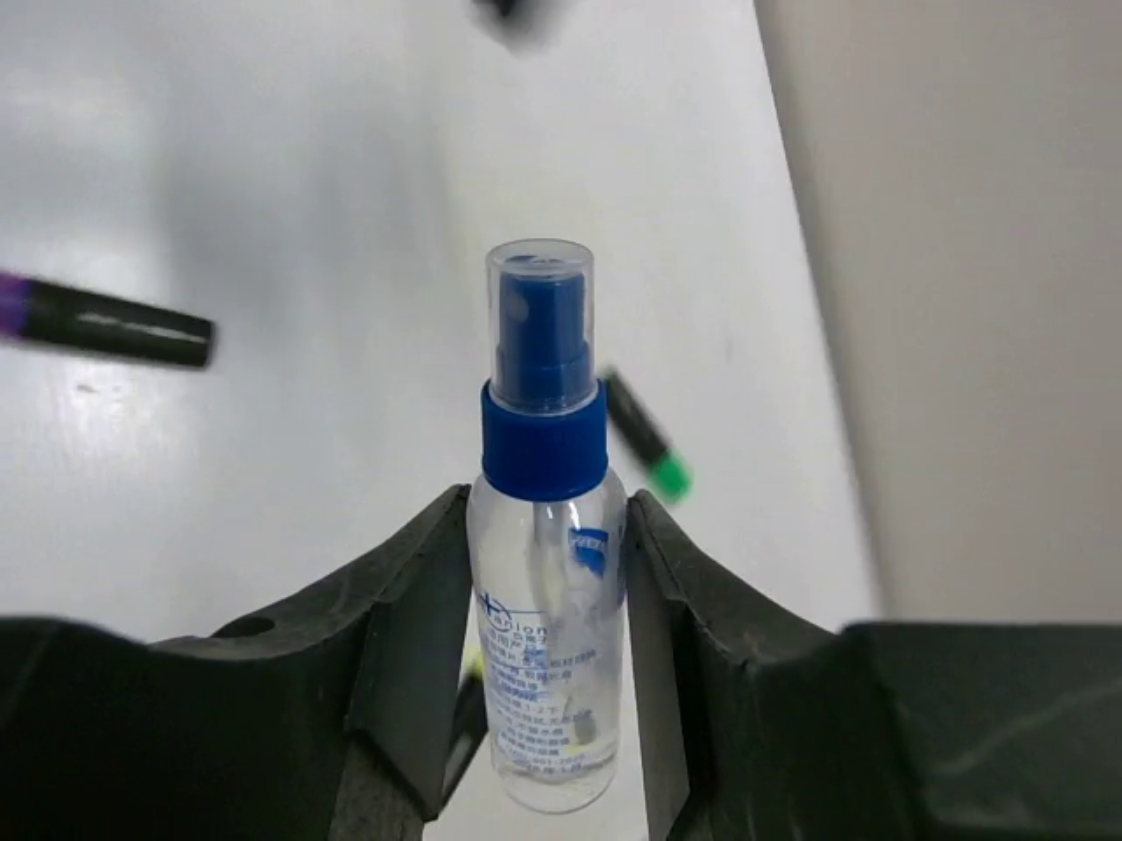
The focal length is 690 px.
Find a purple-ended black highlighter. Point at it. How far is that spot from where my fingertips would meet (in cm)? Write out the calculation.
Where the fingertips would meet: pixel (549, 504), depth ≈ 14.9 cm
Purple-ended black highlighter: pixel (41, 310), depth ≈ 28.3 cm
Ahead = object depth - fingertip depth = 28.3 - 14.9 = 13.4 cm
Right of the fingertips ≈ -21.7 cm
Down from the fingertips ≈ -6.3 cm
Straight-line distance = √(ahead² + right² + down²) = √(13.4² + (-21.7)² + (-6.3)²) = 26.3 cm
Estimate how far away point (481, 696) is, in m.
0.382
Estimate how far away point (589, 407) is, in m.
0.116
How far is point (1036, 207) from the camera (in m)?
0.518
